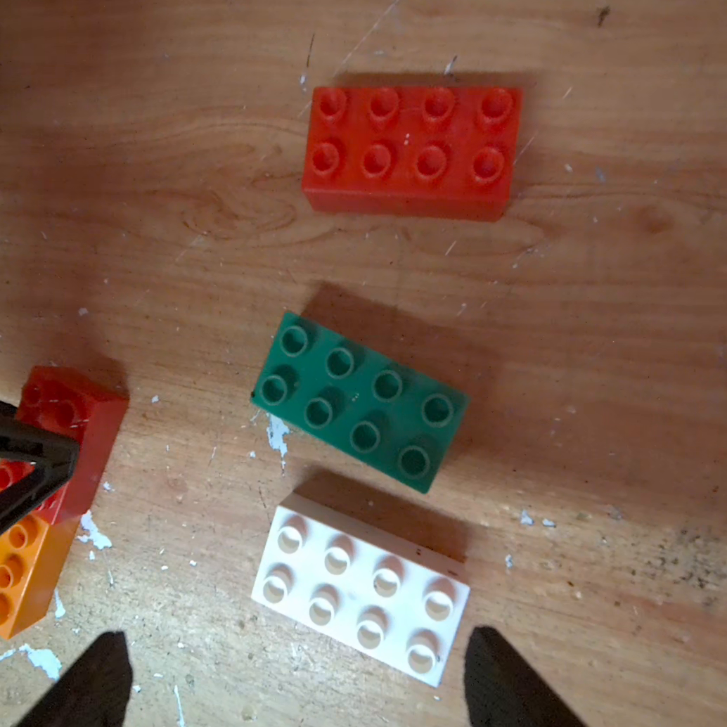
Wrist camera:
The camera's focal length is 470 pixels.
the dark green brick seen at (372, 407) horizontal side vs hand ... right
jaw tips to the dark green brick seen at (372, 407) forward along the gripper's axis ... 69 mm
